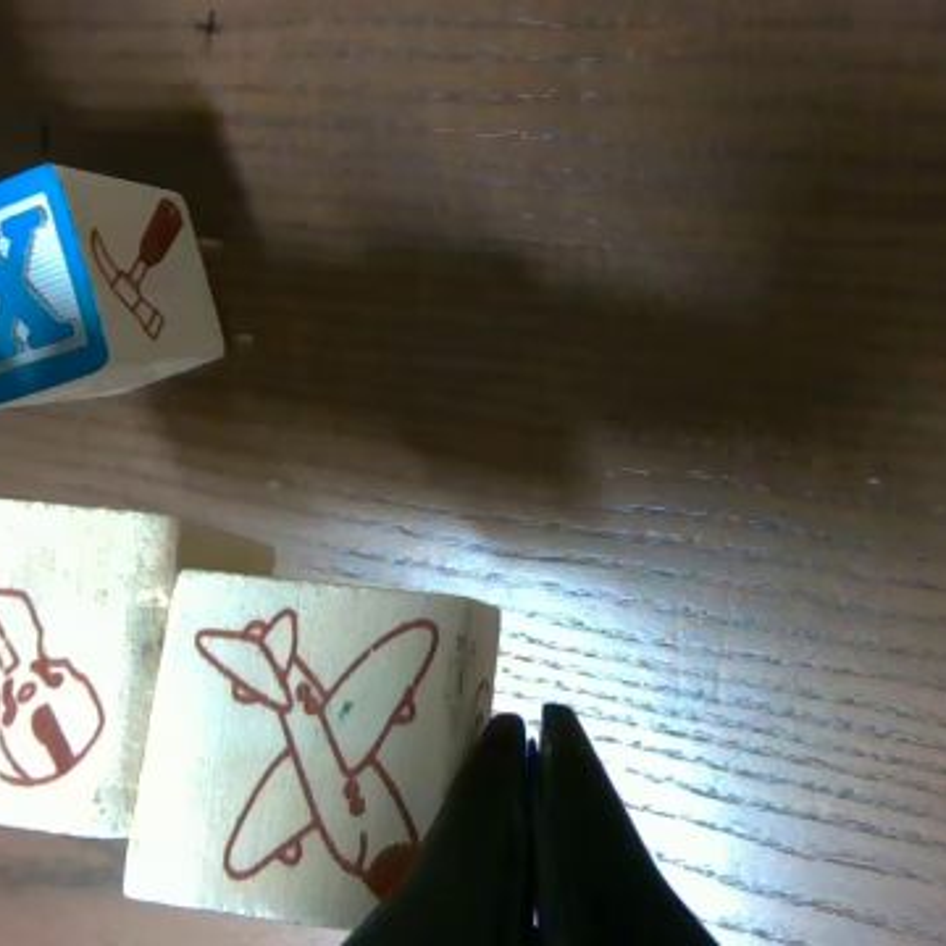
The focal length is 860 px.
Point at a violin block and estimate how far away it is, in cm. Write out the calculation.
Pixel: (24, 618)
Edges: (24, 826), (93, 510)
Span in pixels = √((93 − 24)² + (826 − 510)²) = 323 px
True span ≈ 3.2 cm
Distance from the camera = focal length × true span / span in pixels = 860 × 3.2 / 323 = 8.5 cm
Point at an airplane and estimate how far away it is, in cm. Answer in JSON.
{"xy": [327, 792], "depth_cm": 8.1}
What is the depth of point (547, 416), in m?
0.137
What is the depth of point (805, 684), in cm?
13.4
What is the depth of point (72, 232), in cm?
11.9
